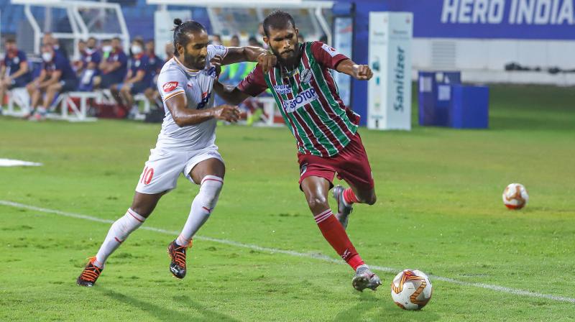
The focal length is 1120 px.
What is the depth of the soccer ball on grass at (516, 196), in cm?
1236.7
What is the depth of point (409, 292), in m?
7.180
